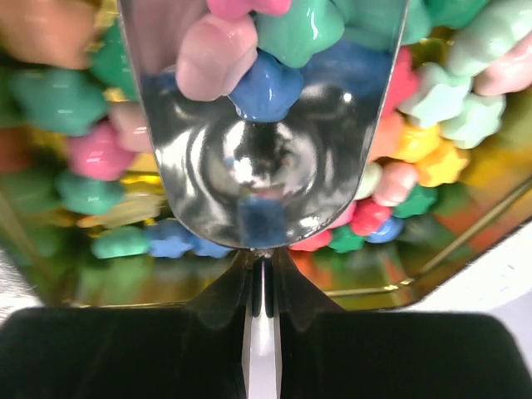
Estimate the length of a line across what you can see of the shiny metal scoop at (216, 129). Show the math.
True size: about 7.1 cm
Edge pixels: (140, 99), (357, 185)
Size in the image = sqrt((357 - 140)^2 + (185 - 99)^2) = 233 px
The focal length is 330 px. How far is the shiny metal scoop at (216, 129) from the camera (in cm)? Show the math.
Depth = focal length * true size / size in the image = 330 * 7.1 / 233 = 10.1 cm
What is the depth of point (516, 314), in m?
0.434
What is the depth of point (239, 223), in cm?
11.2
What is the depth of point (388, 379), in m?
0.029
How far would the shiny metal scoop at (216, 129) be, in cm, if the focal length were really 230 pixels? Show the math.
Depth = focal length * true size / size in the image = 230 * 7.1 / 233 = 7.0 cm
